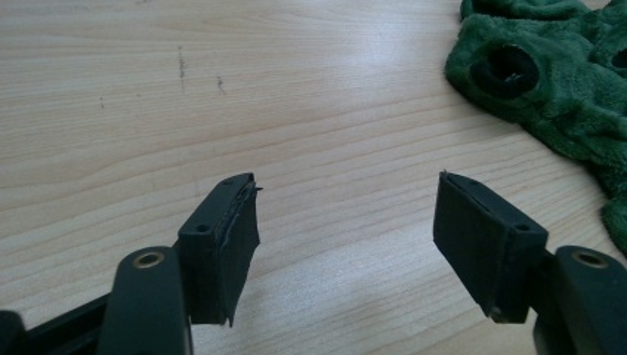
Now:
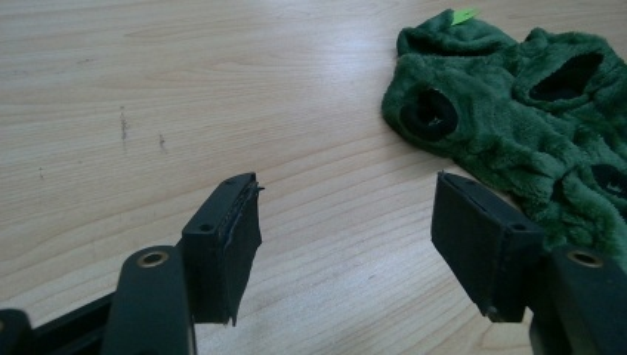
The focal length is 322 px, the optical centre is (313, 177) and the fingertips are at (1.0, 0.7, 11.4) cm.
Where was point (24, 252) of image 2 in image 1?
[87, 174]
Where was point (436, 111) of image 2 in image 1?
[515, 67]
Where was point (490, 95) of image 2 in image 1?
[571, 56]
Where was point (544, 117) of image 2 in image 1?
out of view
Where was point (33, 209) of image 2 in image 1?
[94, 135]
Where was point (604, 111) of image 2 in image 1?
out of view
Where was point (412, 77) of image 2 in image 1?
[480, 38]
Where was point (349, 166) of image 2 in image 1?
[412, 122]
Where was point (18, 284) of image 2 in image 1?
[82, 204]
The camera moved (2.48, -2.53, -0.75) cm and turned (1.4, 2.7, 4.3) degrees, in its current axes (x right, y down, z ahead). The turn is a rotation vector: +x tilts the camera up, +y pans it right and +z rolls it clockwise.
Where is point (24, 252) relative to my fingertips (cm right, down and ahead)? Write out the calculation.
Same point in image 1: (87, 174)
Lens distortion: small
Corrected for the turn = (87, 174) rotated by (-1.4, -2.7, -4.3) degrees = (64, 200)
Parallax in y = 200 - 252 = -52 px
Pixels from centre = 200 - 177 = 23 px
Depth = (focal length · move down - pixels from centre · move ahead) / parallax = (322 · (-2.53) - 23 · (-0.75)) / (-52) = (-814.66 - (-17.25)) / (-52) = -797.41 / (-52) = 15.3 cm
Right of the camera ≈ -13.9 cm
Down from the camera ≈ 3.6 cm
Offset = (right, down, depth) - fingertips = (-13.9, 3.6, 15.3) - (1.0, 0.7, 11.4) = (-14.9, 2.9, 3.9) cm
Would the fingertips close on that exact spot? no
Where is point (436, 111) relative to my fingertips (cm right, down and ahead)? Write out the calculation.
Same point in image 1: (515, 67)
Lens distortion: small
Corrected for the turn = (515, 67) rotated by (-1.4, -2.7, -4.3) degrees = (485, 65)
Parallax in x = 485 - 436 = 49 px
Pixels from centre = 485 - 313 = 172 px
Depth = (focal length · move right - pixels from centre · move ahead) / parallax = (322 · 2.48 - 172 · (-0.75)) / 49 = (798.56 - (-129)) / 49 = 927.56 / 49 = 18.9 cm
Right of the camera = (x - centre x) · depth / focal length = (436 - 313) · 18.9 / 322 = 7.2 cm
Down from the camera = (y - centre y) · depth / focal length = (111 - 177) · 18.9 / 322 = -3.9 cm
Offset = (right, down, depth) - fingertips = (7.2, -3.9, 18.9) - (1.0, 0.7, 11.4) = (6.2, -4.6, 7.5) cm
Would the fingertips close on that exact spot? no
